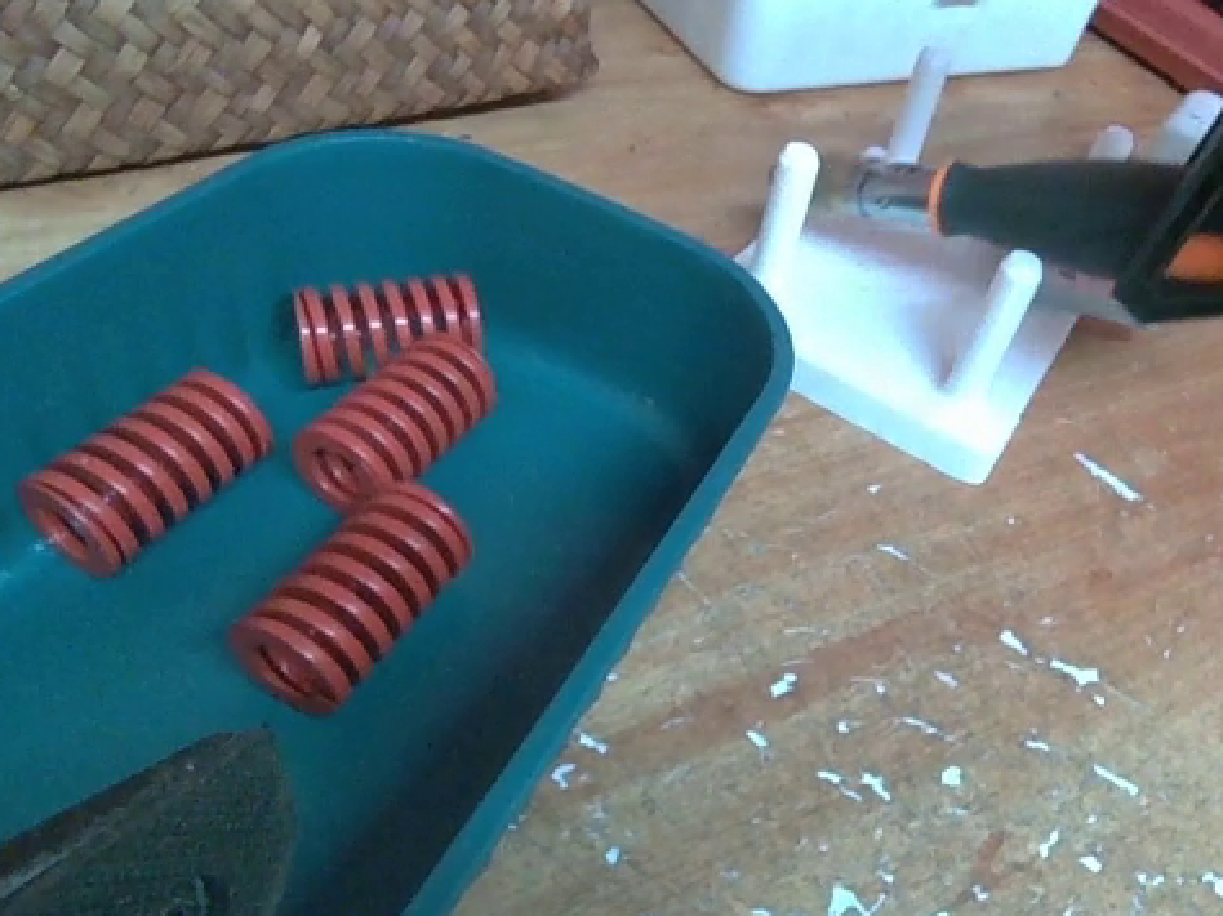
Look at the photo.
Prompt: What's the actual width across the large spring near (163,458)? A rough figure will do.
Response: About 1 in across.

Prompt: How far from the camera would you say the wicker basket is? A rough figure will do.
Response: Its depth is about 13 in.

Prompt: Tell which is farther away: the large spring near (163,458) or the teal tray.
Response: The teal tray is more distant.

